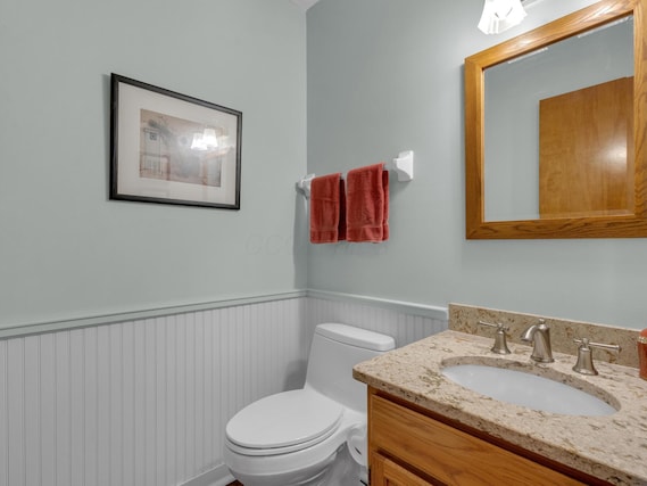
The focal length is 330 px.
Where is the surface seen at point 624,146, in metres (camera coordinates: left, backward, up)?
(-0.86, -0.96, 0.28)

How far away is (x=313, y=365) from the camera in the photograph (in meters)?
1.62

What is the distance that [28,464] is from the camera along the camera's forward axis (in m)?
1.11

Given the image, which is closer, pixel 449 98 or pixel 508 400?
pixel 508 400

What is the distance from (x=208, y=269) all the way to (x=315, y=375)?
73 centimetres

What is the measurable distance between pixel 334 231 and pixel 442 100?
761mm

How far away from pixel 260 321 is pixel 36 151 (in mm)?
1187

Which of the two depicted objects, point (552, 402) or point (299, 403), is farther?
point (299, 403)

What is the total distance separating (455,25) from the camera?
4.31 feet

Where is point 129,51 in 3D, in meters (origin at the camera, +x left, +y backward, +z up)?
(0.80, -1.33, 0.79)

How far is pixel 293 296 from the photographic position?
6.29 feet

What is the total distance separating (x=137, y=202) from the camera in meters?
1.35

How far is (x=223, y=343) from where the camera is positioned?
63.5 inches

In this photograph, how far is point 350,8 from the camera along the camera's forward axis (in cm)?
173

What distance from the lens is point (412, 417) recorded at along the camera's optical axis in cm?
79

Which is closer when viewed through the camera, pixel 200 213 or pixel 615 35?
pixel 615 35

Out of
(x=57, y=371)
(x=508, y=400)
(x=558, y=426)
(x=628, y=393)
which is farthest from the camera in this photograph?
(x=57, y=371)

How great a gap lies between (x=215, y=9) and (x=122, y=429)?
6.36ft

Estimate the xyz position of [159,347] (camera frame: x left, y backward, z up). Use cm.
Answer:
(72, -141, -46)

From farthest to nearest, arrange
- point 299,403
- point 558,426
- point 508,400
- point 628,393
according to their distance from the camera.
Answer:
point 299,403
point 508,400
point 628,393
point 558,426

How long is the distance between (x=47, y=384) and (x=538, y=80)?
79.5 inches

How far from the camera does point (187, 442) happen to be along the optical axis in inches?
58.5

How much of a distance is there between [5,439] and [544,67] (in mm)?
2197
